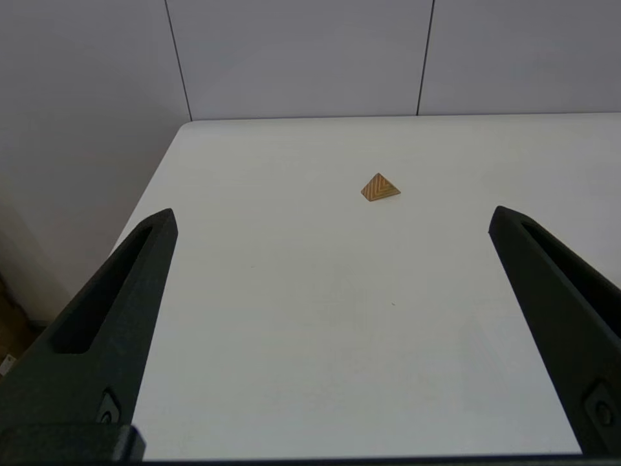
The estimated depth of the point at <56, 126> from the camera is 30.0 in.
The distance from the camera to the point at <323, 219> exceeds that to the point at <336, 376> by 6.4 in.
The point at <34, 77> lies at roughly 27.6 in from the camera.
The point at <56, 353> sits 2.9 in from the camera.
